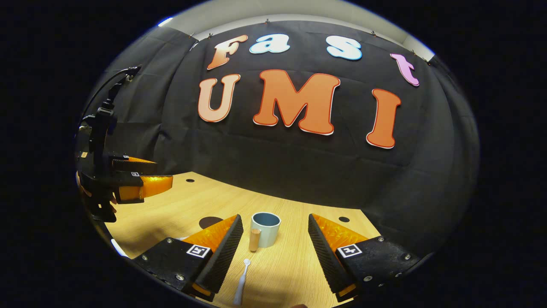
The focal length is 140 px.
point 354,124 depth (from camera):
475 mm
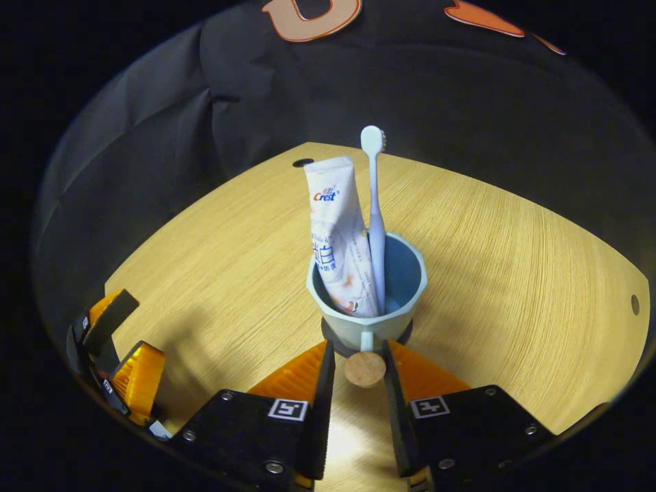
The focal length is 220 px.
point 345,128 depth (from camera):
475 mm
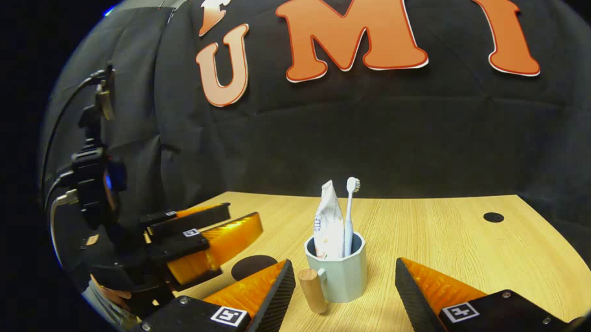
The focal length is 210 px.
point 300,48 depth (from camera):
468 mm
